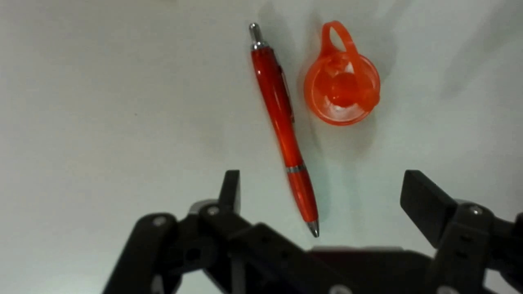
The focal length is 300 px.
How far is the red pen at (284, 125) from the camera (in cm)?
18.7
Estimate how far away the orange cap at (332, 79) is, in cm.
15.4
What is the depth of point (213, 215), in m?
0.112
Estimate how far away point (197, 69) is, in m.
0.167
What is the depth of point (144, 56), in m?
0.163
